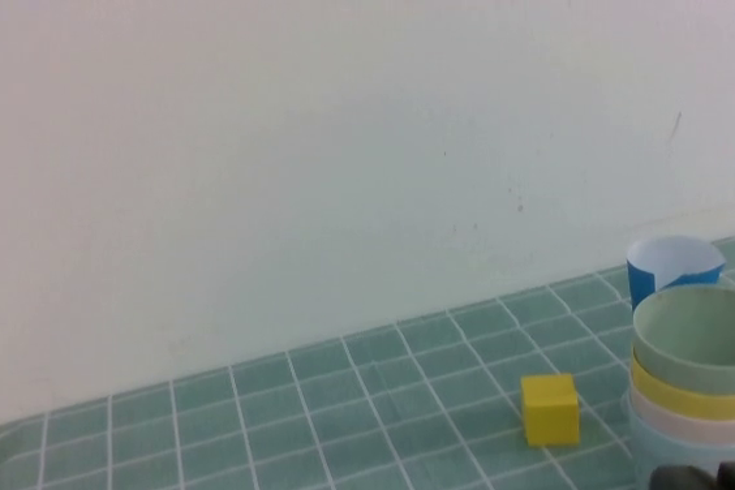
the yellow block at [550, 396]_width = 3.7 centimeters
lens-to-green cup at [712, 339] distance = 45.4 centimeters
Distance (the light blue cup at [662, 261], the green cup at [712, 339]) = 9.3 centimeters
